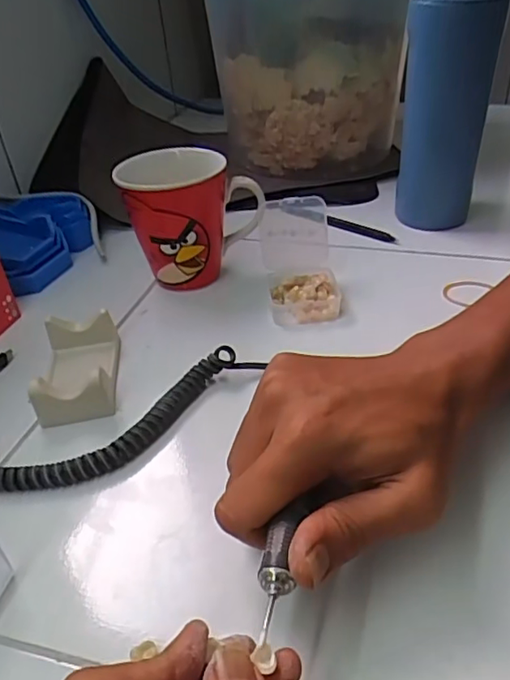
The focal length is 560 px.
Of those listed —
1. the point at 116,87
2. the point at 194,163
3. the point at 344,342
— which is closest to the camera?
the point at 344,342

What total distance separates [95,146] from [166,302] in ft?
1.055

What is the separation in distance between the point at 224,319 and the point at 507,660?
0.316 metres

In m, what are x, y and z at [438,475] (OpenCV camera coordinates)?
(0.079, 0.059, 0.237)

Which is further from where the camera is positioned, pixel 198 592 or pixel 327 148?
pixel 327 148

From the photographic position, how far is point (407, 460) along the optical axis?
23.8 centimetres

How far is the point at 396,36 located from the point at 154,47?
605 mm

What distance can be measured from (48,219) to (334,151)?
0.321 m

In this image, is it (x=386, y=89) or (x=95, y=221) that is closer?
(x=95, y=221)

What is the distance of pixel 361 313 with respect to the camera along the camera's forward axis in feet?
1.431

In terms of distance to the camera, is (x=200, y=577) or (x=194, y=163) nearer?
(x=200, y=577)

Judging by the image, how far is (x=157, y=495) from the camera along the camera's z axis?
31.2 cm

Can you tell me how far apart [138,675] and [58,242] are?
1.417ft

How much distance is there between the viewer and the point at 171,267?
466mm

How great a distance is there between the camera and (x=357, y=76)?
602 mm

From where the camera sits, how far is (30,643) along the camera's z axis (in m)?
0.249

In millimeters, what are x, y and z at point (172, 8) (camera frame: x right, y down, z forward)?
(-127, -513, 919)

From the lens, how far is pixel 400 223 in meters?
0.554

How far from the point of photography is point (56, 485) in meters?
0.317

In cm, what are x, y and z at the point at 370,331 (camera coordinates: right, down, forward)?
(8.8, -0.6, 42.5)

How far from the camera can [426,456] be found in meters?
0.240

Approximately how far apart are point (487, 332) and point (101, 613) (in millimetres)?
239

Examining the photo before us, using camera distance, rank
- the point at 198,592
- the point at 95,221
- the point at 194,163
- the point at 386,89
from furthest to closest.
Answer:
the point at 386,89
the point at 95,221
the point at 194,163
the point at 198,592
